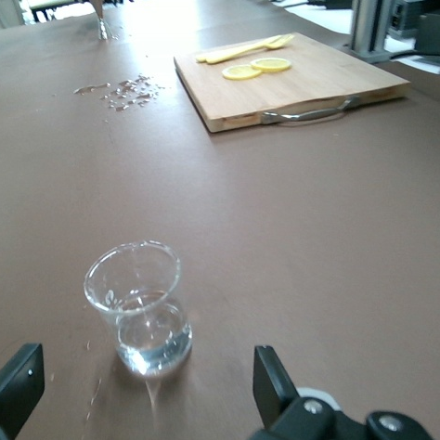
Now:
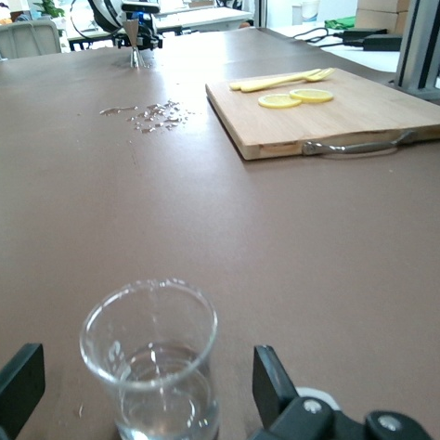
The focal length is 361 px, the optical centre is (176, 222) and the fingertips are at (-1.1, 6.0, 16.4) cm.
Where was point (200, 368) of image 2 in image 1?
[170, 299]
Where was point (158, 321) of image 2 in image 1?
[140, 275]
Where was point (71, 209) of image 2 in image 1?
[59, 189]
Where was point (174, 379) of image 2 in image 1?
[151, 305]
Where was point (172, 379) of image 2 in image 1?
[150, 306]
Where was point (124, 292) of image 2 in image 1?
[113, 253]
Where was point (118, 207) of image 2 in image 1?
[100, 184]
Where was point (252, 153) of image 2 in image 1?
[216, 126]
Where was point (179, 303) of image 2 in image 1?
[154, 258]
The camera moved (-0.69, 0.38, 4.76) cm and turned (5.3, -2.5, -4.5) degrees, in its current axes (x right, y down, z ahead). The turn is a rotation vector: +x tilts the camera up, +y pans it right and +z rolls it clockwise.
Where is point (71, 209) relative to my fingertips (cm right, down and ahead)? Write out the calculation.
Same point in image 1: (59, 189)
Lens distortion: small
Corrected for the turn = (59, 189) rotated by (-5.3, 2.5, 4.5) degrees = (78, 214)
Shift in x = 78 - 71 = 7 px, too small to triangulate
Depth ≈ 33.1 cm
Right of the camera = (x - centre x) · depth / focal length = (71 - 176) · 33.1 / 361 = -9.6 cm
Down from the camera = (y - centre y) · depth / focal length = (209 - 222) · 33.1 / 361 = -1.2 cm
Offset = (right, down, depth) - fingertips = (-9.6, -1.2, 33.1) - (-1.1, 6.0, 16.4) = (-8.5, -7.2, 16.7) cm
Between the fingers? no
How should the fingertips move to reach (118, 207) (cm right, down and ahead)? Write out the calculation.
Same point in image 1: (100, 184)
Lens distortion: small
Corrected for the turn = (100, 184) rotated by (-5.3, 2.5, 4.5) degrees = (119, 213)
Shift in y = 213 - 207 = 6 px, too small to triangulate
Depth ≈ 32.3 cm
Right of the camera = (x - centre x) · depth / focal length = (118 - 176) · 32.3 / 361 = -5.2 cm
Down from the camera = (y - centre y) · depth / focal length = (207 - 222) · 32.3 / 361 = -1.3 cm
Offset = (right, down, depth) - fingertips = (-5.2, -1.3, 32.3) - (-1.1, 6.0, 16.4) = (-4.1, -7.3, 15.9) cm
Between the fingers? no
